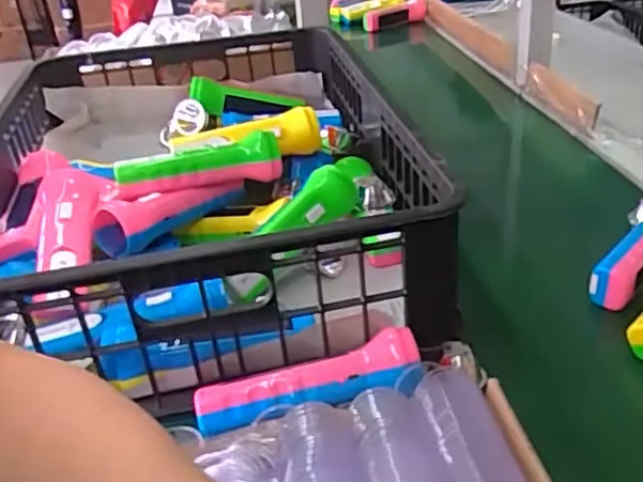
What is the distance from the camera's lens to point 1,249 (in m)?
0.608

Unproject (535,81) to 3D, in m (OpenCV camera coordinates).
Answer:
(0.324, -0.241, 1.004)

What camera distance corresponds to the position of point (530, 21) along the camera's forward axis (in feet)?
4.612

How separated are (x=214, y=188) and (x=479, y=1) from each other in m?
1.189

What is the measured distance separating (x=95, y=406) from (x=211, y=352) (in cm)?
21.7

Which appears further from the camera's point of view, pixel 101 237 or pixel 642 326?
pixel 101 237

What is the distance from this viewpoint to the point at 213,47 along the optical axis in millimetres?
895

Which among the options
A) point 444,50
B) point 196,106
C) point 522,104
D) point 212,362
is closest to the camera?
point 212,362

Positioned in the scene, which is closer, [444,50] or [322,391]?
[322,391]

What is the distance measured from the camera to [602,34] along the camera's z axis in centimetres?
134.2

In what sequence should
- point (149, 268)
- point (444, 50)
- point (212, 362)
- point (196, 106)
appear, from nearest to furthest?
point (149, 268)
point (212, 362)
point (196, 106)
point (444, 50)

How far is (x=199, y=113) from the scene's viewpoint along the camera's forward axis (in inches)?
33.54

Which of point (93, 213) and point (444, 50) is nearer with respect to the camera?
point (93, 213)

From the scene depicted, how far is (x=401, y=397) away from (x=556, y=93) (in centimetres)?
69.6

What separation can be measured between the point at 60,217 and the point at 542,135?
2.292 feet

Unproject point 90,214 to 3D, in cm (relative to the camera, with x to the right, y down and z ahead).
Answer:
(-19.9, -2.3, 61.0)

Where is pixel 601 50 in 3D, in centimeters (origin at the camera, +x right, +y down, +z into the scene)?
(55.1, -37.5, 129.4)

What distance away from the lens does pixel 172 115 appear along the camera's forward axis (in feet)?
2.846

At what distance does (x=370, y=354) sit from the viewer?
484 millimetres

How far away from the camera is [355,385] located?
1.545 ft

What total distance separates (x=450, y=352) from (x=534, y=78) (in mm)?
630

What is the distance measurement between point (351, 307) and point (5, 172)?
0.433 meters

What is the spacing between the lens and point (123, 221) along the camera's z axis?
2.019ft
